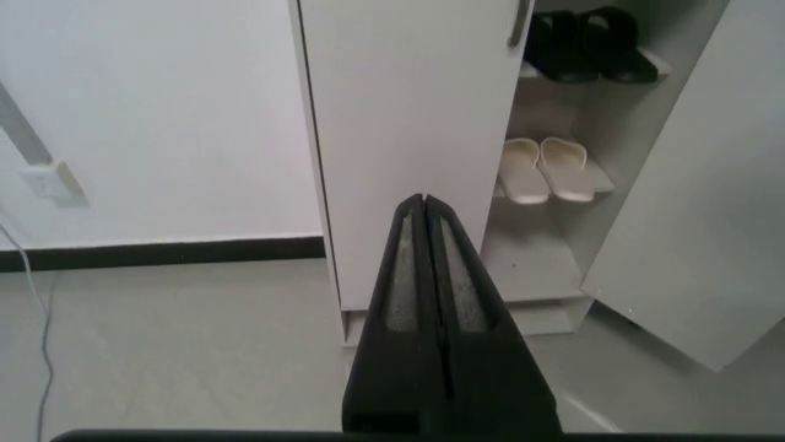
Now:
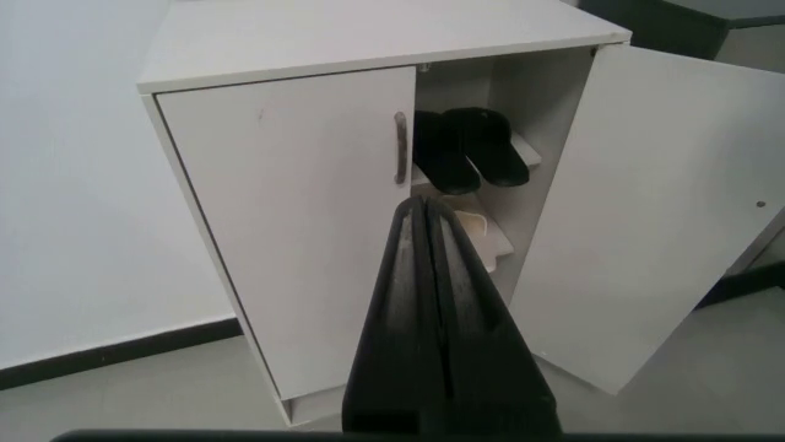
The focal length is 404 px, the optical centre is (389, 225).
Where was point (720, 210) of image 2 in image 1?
out of view
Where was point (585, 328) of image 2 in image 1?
[694, 281]
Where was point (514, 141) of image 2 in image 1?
[640, 48]
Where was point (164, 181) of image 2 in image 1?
[263, 68]
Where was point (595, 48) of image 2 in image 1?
out of view
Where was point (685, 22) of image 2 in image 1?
out of view
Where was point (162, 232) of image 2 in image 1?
[252, 126]
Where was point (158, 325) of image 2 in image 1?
[232, 232]
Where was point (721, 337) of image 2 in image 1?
out of view
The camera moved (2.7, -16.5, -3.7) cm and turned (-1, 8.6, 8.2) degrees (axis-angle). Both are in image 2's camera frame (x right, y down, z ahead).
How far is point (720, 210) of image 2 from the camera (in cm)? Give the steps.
Match in image 1: out of view, so can't triangulate
Estimated depth: about 47.3 cm
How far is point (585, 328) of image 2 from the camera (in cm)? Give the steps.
Match in image 1: (694, 281)
Lens distortion: small
Without the rotation = (694, 281) rotated by (1, -8.6, -8.2) degrees = (611, 233)
Parallax in y = 233 - 328 = -95 px
Pixels from centre = 233 - 225 = 8 px
Depth = (focal length * move down - pixels from centre * move ahead) / parallax = (404 * (-16.5) - 8 * (-3.7)) / (-95) = (-6666 - (-29.6)) / (-95) = -6636.4 / (-95) = 69.9 cm
